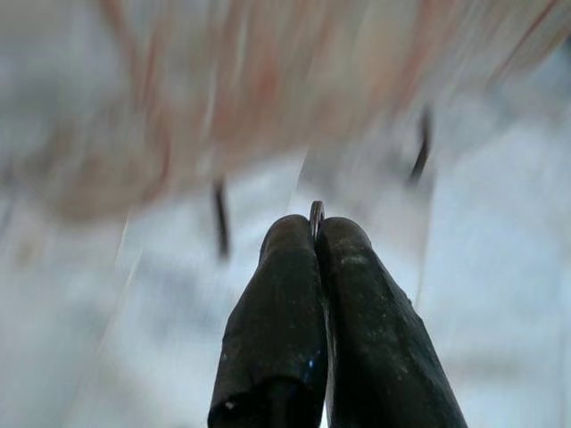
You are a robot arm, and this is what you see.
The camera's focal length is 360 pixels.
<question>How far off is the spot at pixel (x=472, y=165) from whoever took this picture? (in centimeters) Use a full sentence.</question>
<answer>The camera is separated from the spot at pixel (x=472, y=165) by 87.4 centimeters.</answer>
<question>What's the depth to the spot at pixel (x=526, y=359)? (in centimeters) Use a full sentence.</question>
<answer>The spot at pixel (x=526, y=359) lies at roughly 78.5 centimeters from the camera.</answer>
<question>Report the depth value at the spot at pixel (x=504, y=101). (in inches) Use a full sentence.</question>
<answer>The distance between the lens and the spot at pixel (x=504, y=101) is 37.7 inches.</answer>
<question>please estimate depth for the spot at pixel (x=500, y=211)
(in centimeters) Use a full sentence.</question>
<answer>The spot at pixel (x=500, y=211) has a depth from the camera of 84.4 centimeters.</answer>
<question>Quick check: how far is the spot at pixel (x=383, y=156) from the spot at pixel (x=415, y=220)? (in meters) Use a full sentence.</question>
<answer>The segment joining the spot at pixel (x=383, y=156) and the spot at pixel (x=415, y=220) has a length of 0.171 meters.</answer>
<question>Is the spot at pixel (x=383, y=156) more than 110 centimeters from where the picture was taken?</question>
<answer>no</answer>
